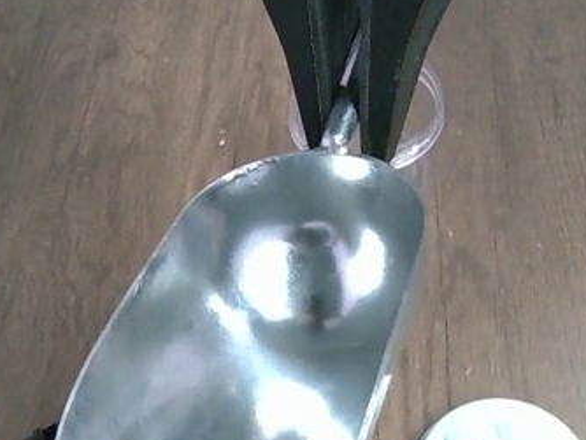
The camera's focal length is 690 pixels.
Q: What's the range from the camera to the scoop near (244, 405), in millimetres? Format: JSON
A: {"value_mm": 136}
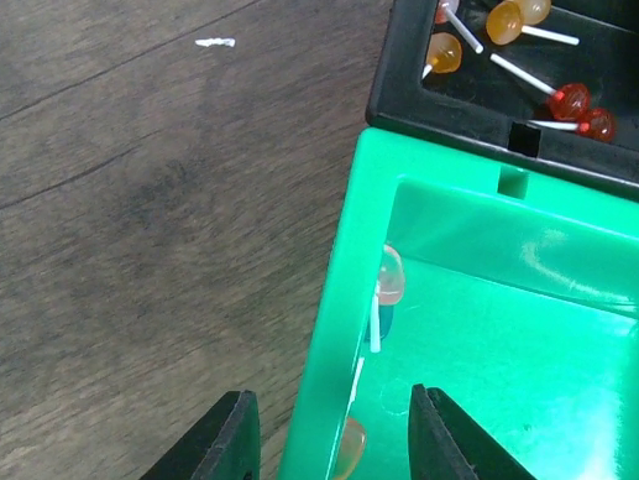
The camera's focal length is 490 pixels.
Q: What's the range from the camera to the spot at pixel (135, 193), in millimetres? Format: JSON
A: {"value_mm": 177}
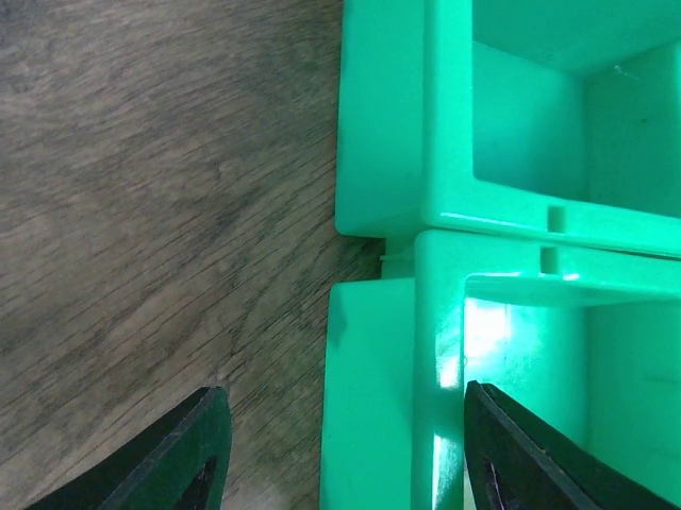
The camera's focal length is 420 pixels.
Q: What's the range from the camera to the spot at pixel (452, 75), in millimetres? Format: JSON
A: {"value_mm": 89}
